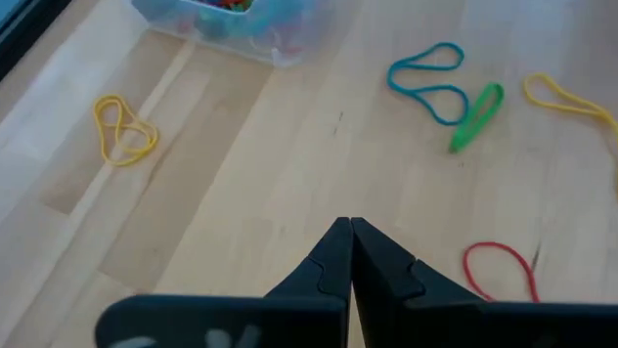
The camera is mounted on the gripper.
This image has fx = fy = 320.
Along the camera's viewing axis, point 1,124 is 28.2 cm out.
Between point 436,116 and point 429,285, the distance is 22.2 cm.
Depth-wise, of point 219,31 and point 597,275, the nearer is point 597,275.
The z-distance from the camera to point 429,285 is 6.1 cm.
